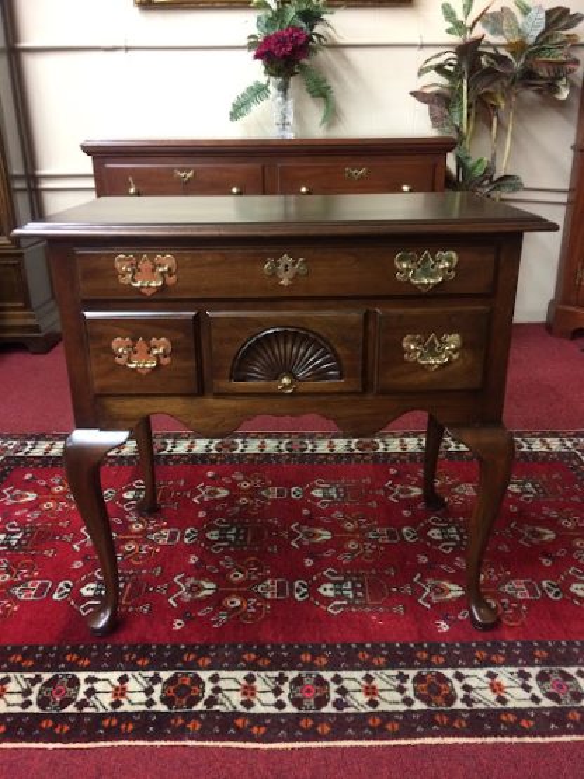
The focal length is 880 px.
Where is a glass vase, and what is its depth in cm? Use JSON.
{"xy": [282, 107], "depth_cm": 290.3}
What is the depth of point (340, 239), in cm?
135.3
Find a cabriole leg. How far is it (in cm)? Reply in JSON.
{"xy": [96, 511], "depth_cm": 149.4}
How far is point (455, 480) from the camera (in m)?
2.058
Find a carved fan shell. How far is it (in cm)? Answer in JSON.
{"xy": [285, 357], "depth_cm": 142.5}
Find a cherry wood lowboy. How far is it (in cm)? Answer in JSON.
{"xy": [287, 327], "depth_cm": 139.5}
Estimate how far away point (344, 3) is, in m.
3.024
